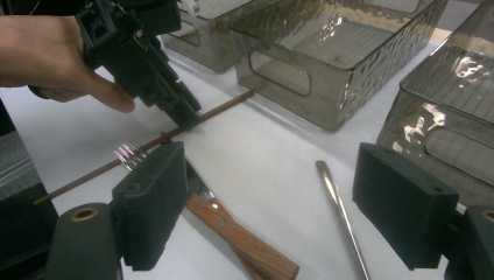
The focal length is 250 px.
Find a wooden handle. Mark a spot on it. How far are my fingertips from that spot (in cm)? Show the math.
Where the fingertips would meet: pixel (266, 154), depth ≈ 11.2 cm
Wooden handle: pixel (273, 265), depth ≈ 16.2 cm
Forward = object depth - fingertip depth = 16.2 - 11.2 = 5.0 cm
Right of the fingertips ≈ 0.8 cm
Down from the fingertips ≈ 7.4 cm
Straight-line distance = sqrt(forward^2 + right^2 + down^2) = sqrt(5.0^2 + 0.8^2 + 7.4^2) = 9.0 cm
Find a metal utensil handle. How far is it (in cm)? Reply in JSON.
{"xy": [322, 165], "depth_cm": 23.7}
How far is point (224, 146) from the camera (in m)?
0.265
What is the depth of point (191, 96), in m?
0.286
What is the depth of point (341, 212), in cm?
20.4
